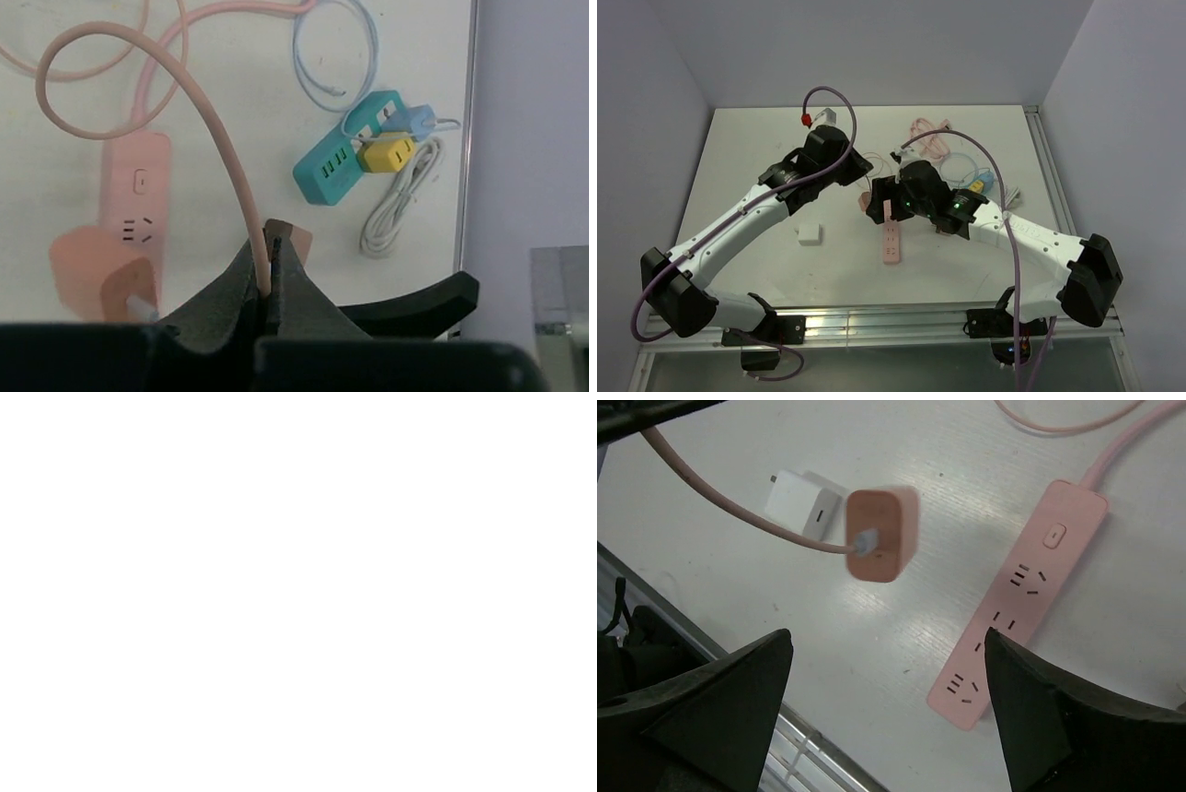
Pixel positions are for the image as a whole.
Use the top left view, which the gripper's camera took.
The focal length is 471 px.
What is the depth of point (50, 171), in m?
0.330
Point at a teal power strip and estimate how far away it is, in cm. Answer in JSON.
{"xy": [342, 157], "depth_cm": 48.1}
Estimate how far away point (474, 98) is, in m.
0.731
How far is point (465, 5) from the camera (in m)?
0.660
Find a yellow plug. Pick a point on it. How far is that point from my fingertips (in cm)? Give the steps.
Where the fingertips would meet: pixel (273, 245), depth ≈ 14.9 cm
Yellow plug: pixel (387, 151), depth ≈ 45.9 cm
Forward = object depth - fingertip depth = 45.9 - 14.9 = 31.0 cm
Right of the fingertips ≈ 9.9 cm
Down from the fingertips ≈ -5.5 cm
Total distance = √(forward² + right² + down²) = √(31.0² + 9.9² + (-5.5)²) = 33.0 cm
